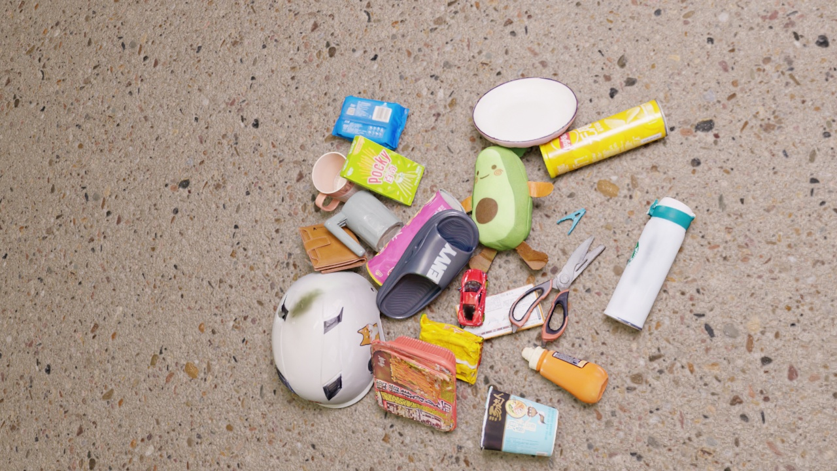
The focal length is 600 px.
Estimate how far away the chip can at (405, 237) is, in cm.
113.6
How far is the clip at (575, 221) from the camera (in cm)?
109.2
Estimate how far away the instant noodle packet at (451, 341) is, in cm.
109.6
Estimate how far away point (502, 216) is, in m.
1.054
